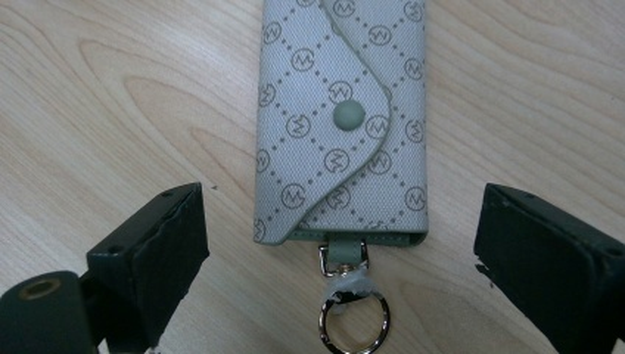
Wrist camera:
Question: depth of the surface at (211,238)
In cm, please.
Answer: about 13.1 centimetres

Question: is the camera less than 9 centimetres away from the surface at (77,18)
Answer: nope

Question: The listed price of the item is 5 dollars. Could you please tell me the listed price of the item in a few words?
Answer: 5 dollars

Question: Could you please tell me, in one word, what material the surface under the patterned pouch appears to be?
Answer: Wood

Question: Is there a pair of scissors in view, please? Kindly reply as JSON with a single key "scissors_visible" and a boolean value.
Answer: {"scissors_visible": false}

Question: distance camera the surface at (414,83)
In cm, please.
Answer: about 11.8 centimetres

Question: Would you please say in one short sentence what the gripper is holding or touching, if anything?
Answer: The gripper is not holding anything.

